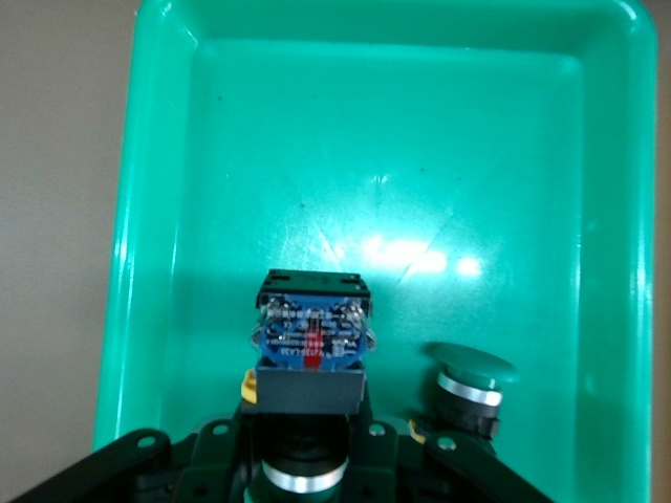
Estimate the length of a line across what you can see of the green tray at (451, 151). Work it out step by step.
Real size ≈ 24.9 cm
Edges: (114, 245), (650, 251)
Size in the image = √((650 - 114)² + (251 - 245)²) = 536 px
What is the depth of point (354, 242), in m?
0.212
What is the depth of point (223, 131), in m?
0.218
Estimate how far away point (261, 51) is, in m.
0.220
